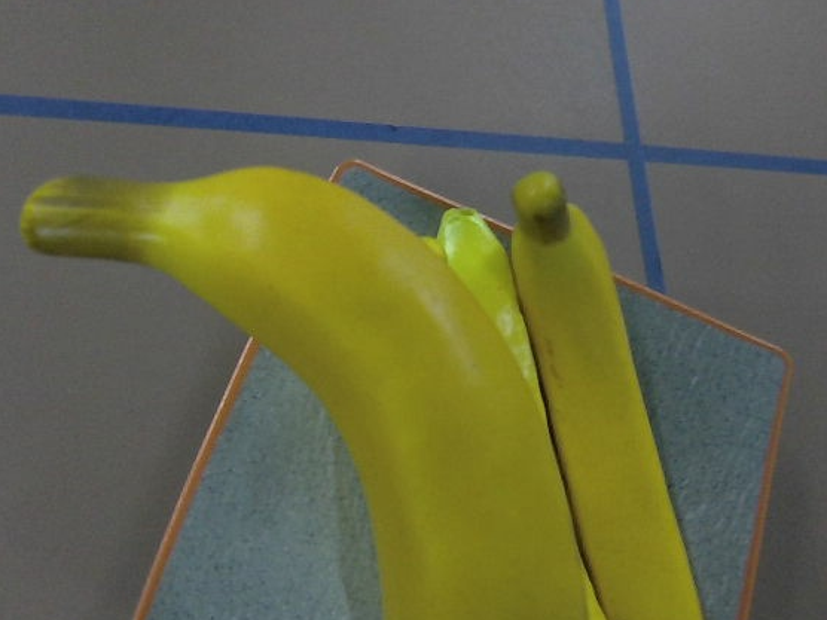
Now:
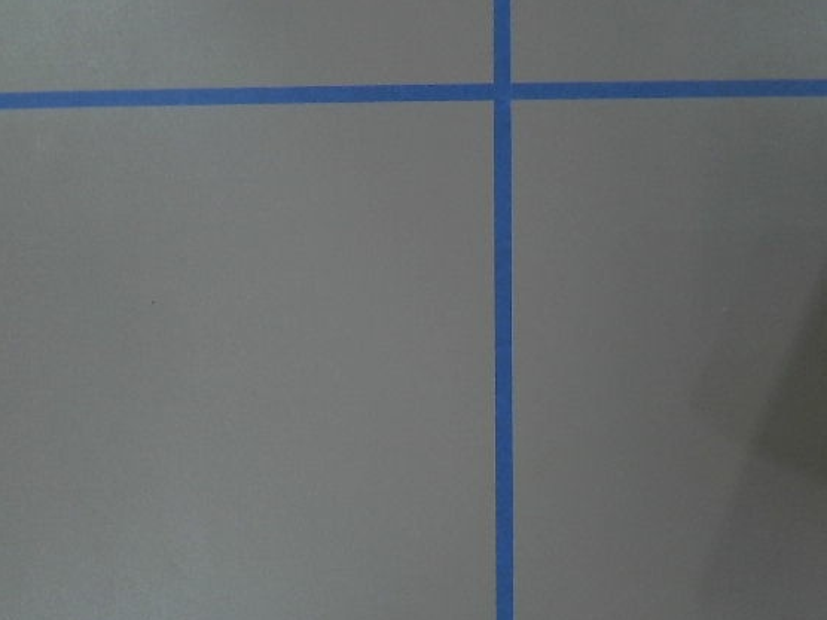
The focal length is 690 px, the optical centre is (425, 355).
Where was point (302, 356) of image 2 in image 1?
out of view
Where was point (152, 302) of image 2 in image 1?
out of view
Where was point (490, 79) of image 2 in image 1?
out of view
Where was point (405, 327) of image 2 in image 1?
out of view
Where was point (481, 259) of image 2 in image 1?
out of view
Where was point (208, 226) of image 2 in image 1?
out of view
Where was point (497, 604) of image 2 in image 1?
out of view
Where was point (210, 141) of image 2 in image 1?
out of view
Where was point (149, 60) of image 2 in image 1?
out of view
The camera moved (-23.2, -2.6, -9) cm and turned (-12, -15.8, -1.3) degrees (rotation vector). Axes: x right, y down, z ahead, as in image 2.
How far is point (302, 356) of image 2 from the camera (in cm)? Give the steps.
Same point in image 1: out of view, so can't triangulate
Estimated depth: about 40.3 cm
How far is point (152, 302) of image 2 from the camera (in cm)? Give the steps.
Same point in image 1: out of view, so can't triangulate
Estimated depth: about 40.6 cm
